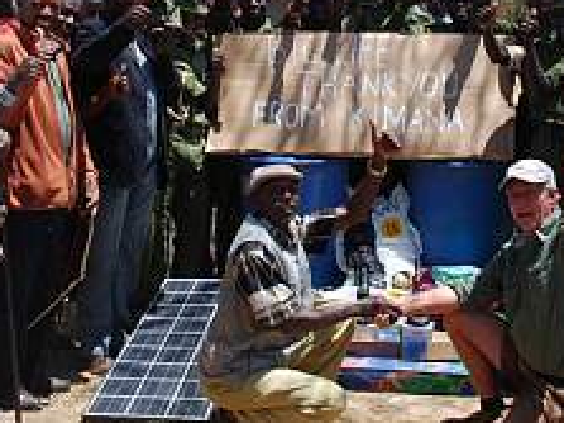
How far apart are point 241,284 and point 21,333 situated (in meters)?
1.39

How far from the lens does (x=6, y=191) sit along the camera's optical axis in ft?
17.3

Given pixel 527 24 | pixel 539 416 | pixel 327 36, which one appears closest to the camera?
pixel 539 416

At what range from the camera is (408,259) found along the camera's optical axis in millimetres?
6347

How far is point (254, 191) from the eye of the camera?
4.80 metres

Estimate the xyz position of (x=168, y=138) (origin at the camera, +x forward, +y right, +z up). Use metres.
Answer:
(6.42, -0.61, 0.39)

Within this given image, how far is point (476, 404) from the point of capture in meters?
5.72

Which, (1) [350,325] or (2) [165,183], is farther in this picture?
(2) [165,183]

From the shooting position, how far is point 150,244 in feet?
21.6

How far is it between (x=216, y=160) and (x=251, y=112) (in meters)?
0.33

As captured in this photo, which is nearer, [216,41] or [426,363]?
[426,363]

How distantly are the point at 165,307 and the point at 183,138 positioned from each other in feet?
3.05

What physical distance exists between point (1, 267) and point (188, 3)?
2.07 m

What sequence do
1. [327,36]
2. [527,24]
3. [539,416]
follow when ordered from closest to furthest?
[539,416]
[527,24]
[327,36]

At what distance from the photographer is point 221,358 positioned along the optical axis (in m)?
4.84

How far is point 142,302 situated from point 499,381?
2.28 m

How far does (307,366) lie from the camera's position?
5.07 m

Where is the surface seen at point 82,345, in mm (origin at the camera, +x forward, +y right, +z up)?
(6227, -1021, -680)

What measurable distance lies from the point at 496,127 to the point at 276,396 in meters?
2.30

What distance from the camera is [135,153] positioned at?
5.94 metres

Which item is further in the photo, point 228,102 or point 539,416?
point 228,102

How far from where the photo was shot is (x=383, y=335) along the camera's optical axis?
597 centimetres

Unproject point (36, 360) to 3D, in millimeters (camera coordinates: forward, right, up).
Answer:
(5692, -1144, -691)
